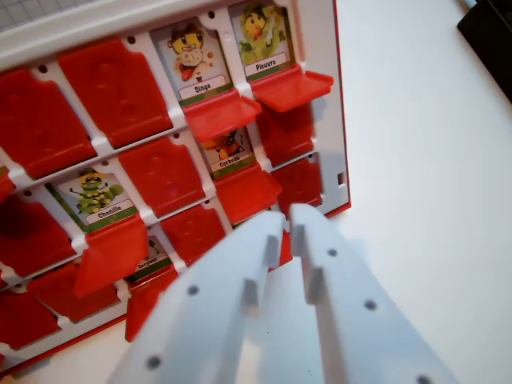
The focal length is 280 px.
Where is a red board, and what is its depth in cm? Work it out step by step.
Pixel: (110, 78)
Endpoints: (84, 106), (152, 75)
Size in the image = √((152 − 84)² + (106 − 75)²) = 75 px
Actual size ≈ 2.7 cm
Distance from the camera = focal length × actual size / size in the image = 280 × 2.7 / 75 = 10.1 cm
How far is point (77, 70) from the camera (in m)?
0.10
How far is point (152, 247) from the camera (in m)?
0.15
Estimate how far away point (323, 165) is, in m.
0.16
